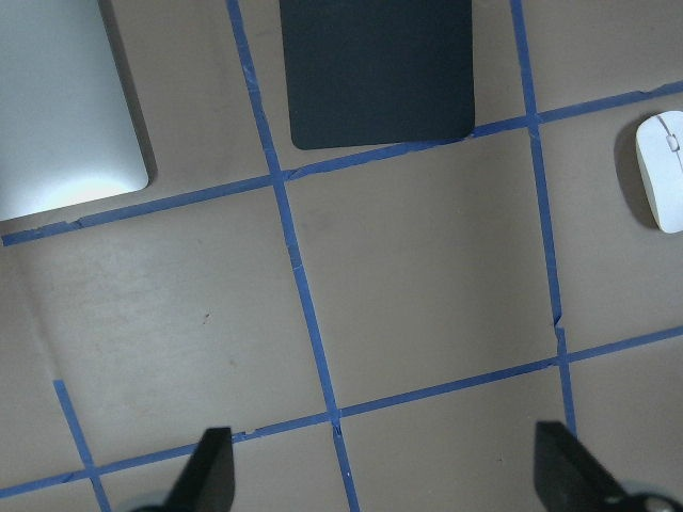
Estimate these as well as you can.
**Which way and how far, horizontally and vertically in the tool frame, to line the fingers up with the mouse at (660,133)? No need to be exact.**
right 0.27 metres, then up 0.14 metres

